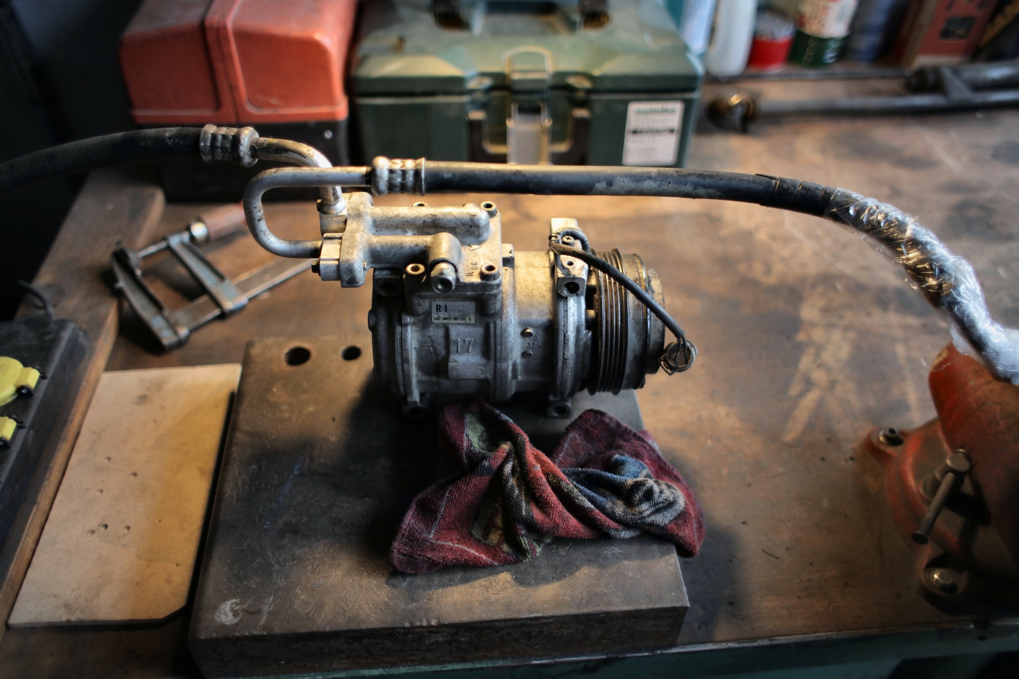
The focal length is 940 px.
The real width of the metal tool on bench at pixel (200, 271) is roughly 0.100 meters.
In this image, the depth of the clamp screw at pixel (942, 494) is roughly 0.721 meters.
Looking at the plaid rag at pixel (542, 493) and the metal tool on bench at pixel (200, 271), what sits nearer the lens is the plaid rag.
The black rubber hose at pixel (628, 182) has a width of 0.020 meters.
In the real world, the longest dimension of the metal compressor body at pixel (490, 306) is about 0.265 meters.
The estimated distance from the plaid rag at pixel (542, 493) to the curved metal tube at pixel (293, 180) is 0.287 meters.
